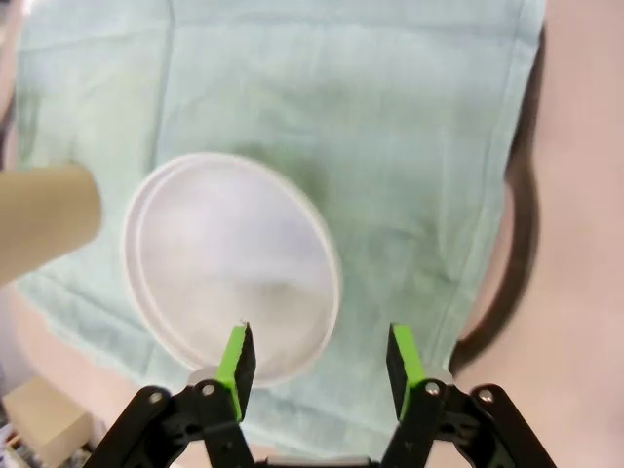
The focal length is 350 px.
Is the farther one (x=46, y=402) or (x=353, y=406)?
(x=46, y=402)

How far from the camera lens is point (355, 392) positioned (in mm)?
200

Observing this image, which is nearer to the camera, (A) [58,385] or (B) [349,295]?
(B) [349,295]

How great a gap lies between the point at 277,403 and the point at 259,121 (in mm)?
176

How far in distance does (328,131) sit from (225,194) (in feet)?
0.196

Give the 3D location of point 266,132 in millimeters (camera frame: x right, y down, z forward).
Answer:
(-26, -58, 180)

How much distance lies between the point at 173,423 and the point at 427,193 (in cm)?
14.3

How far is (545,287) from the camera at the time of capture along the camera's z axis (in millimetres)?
167

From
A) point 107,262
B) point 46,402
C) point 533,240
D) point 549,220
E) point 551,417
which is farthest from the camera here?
point 46,402

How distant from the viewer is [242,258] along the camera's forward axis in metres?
0.183

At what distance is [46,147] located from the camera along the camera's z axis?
238 millimetres

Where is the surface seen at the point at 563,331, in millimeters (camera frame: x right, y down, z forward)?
(146, 53, 169)

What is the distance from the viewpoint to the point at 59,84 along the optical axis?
21.5cm

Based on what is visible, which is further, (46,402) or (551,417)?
(46,402)

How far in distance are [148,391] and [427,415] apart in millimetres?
84

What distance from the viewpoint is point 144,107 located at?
0.651ft

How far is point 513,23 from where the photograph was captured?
116 mm

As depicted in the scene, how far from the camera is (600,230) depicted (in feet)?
0.490

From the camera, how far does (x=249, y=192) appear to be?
16.8cm

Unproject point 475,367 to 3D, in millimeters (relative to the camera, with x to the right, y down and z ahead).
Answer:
(96, 76, 191)

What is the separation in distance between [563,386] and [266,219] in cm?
21.2

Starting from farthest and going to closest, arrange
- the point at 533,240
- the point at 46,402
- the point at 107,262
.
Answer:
1. the point at 46,402
2. the point at 107,262
3. the point at 533,240

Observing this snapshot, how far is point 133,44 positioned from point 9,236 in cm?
14.4
